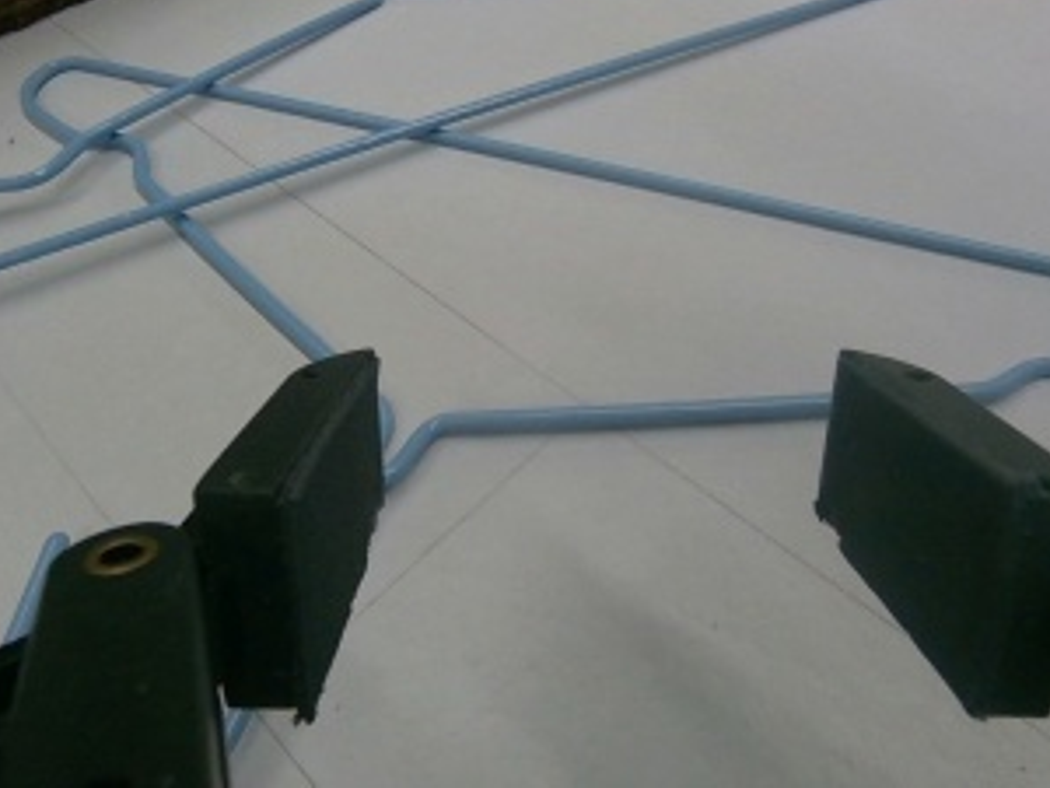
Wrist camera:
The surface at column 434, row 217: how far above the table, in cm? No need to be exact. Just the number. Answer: 0
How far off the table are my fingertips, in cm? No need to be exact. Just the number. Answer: 5
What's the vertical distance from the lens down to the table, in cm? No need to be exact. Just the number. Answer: 15
